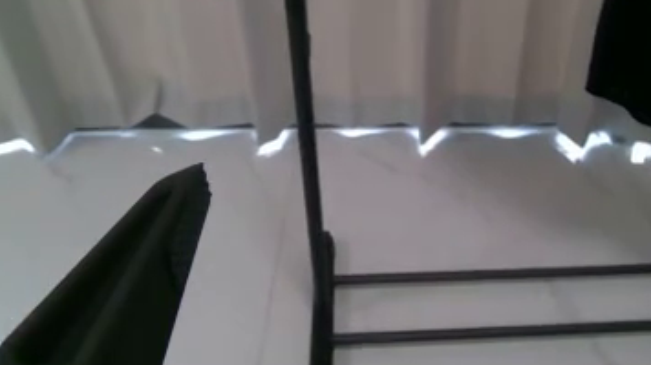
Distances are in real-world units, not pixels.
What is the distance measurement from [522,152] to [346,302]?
25.68 inches

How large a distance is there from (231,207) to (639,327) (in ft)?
2.812

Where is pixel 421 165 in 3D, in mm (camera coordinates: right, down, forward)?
(238, -42, 1441)

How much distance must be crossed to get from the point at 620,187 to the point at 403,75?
23.31 inches

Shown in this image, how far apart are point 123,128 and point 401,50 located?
0.745 meters

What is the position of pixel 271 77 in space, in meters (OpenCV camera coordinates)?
(-0.125, -0.253, 1.465)

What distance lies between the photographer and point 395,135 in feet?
5.070

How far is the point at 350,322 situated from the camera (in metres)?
1.061

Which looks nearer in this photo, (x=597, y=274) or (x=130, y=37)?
(x=597, y=274)

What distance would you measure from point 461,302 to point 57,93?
1.100 metres

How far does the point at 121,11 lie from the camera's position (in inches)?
57.21

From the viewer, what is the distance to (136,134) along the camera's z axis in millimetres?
1579

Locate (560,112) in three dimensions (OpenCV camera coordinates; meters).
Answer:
(0.619, -0.186, 1.512)

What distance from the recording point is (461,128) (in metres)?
1.554

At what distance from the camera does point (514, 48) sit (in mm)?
1454

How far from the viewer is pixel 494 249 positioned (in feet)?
3.893

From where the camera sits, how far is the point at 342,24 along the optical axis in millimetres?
1428

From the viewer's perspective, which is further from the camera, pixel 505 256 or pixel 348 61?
pixel 348 61

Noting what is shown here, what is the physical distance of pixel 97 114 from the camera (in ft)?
5.224

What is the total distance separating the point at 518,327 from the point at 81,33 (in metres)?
1.175

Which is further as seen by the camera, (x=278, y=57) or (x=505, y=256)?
(x=278, y=57)
